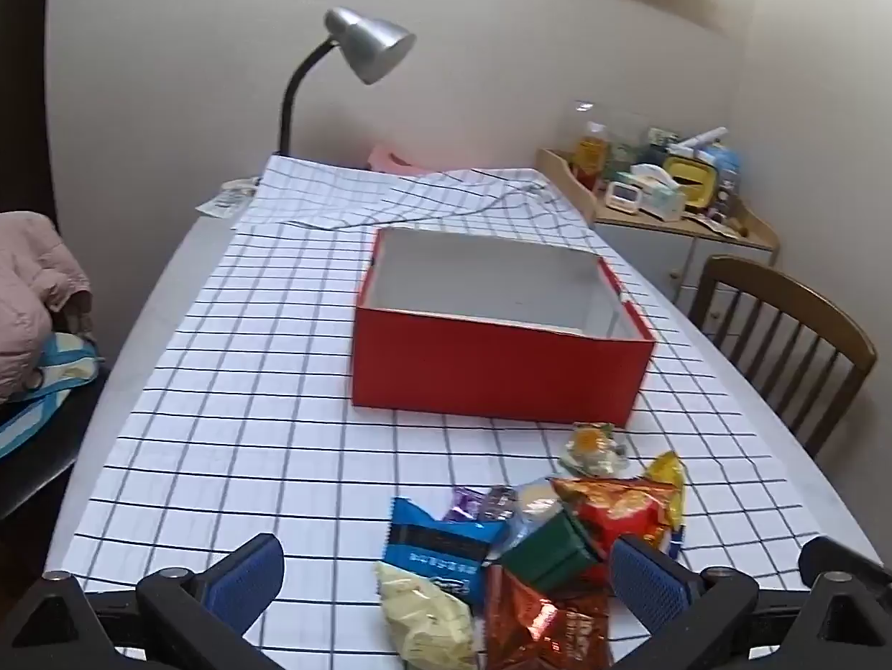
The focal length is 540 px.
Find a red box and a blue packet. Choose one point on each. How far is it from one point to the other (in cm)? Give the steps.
Red box: at (463, 325), depth ~ 45.1 cm
Blue packet: at (443, 553), depth ~ 35.0 cm
Difference in the image plane ~ 16.6 cm
Depth difference = 45.1 - 35.0 = 10.1 cm
Straight-line distance = sqrt(difference in the image plane**2 + depth difference**2) = sqrt(16.6**2 + 10.1**2) = 19.4 cm
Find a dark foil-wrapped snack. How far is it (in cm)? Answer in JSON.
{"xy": [551, 643], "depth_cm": 29.2}
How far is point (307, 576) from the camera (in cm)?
35.9
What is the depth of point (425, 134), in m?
1.183
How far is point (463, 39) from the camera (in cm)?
104.8
